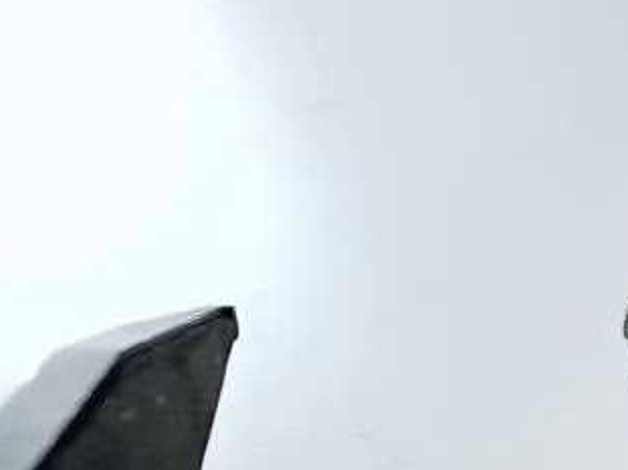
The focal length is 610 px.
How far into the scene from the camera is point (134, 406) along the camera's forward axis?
7.4 cm

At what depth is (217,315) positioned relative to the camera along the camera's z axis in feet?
0.323

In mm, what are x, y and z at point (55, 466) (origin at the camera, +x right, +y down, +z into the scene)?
(-24, 22, 62)

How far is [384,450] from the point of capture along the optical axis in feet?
0.587

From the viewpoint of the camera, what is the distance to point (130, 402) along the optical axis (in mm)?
74

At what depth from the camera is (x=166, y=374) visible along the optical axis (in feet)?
0.269

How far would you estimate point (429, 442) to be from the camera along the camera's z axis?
0.176 meters

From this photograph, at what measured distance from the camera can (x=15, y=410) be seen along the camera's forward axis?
69mm

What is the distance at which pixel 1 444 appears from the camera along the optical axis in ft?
0.211

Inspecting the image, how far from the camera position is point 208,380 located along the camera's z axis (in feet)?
0.306
